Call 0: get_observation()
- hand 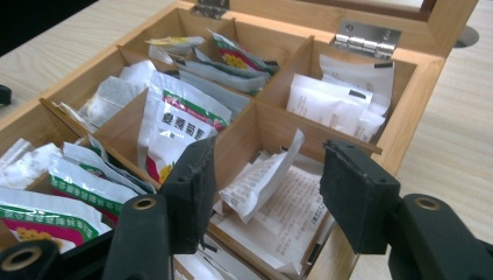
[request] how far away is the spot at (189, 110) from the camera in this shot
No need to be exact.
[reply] 0.16 m
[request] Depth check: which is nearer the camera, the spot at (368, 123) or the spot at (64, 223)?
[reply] the spot at (64, 223)
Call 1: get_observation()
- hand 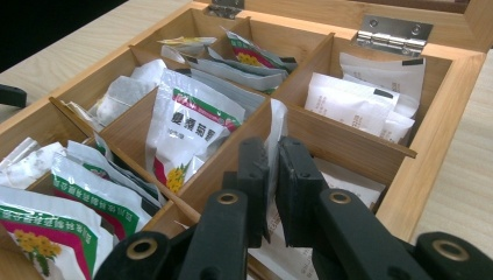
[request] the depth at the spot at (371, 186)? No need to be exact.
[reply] 0.12 m
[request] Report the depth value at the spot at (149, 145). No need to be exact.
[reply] 0.16 m
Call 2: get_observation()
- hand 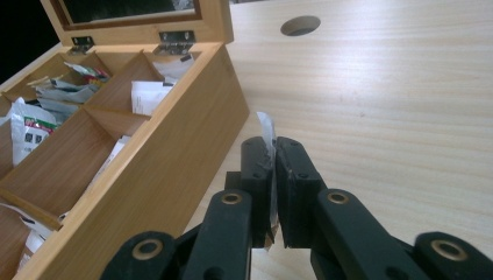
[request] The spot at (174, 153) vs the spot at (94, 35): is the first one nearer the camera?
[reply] yes
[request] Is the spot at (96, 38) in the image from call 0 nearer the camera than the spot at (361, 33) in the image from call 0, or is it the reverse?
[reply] the spot at (361, 33) in the image from call 0
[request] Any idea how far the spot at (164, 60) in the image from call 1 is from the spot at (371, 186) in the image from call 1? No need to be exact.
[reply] 0.15 m
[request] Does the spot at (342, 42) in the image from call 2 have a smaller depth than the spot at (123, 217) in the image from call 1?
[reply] no
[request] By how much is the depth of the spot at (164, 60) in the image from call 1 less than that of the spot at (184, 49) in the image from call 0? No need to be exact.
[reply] 0.03 m
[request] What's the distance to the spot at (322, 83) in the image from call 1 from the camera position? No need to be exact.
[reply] 0.16 m
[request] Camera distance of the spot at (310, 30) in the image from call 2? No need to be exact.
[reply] 0.33 m
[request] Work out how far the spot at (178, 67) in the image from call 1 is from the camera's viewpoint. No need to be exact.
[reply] 0.17 m
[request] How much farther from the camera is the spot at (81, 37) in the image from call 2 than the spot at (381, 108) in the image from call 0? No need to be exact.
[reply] 0.10 m
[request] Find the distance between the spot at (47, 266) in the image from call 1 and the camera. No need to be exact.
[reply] 0.12 m
